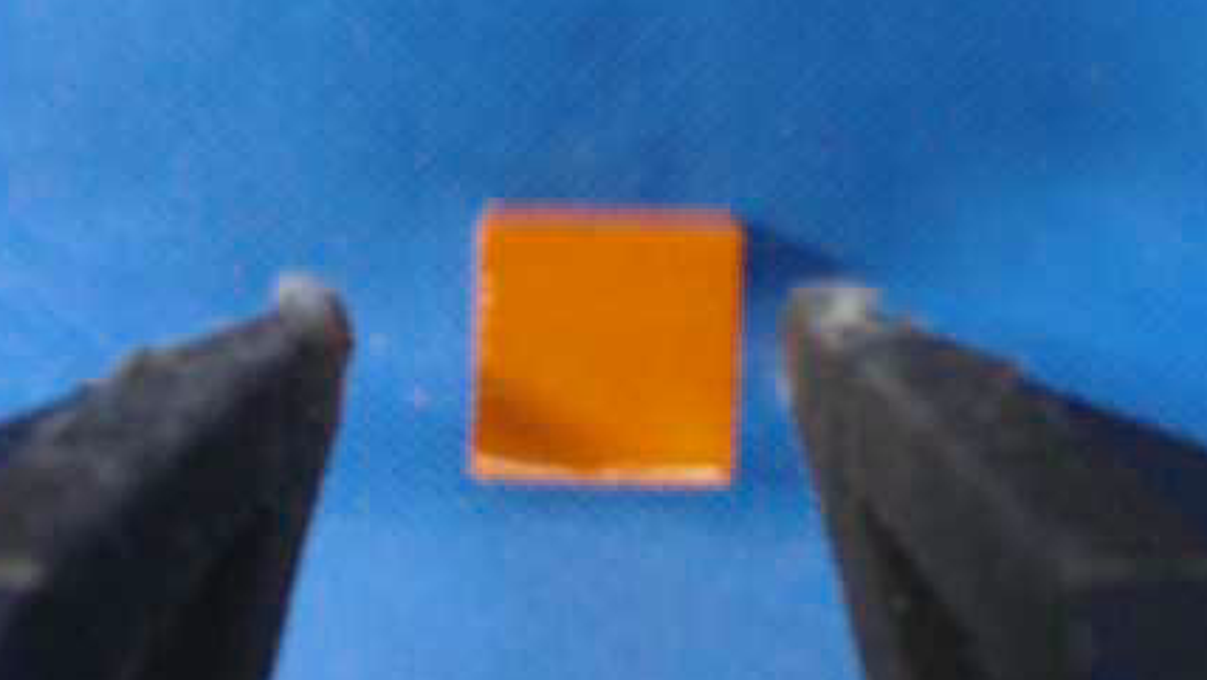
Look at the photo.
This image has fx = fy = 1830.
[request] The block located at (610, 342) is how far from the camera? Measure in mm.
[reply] 177 millimetres
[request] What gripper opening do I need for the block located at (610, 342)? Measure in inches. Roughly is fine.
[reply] 1 inch
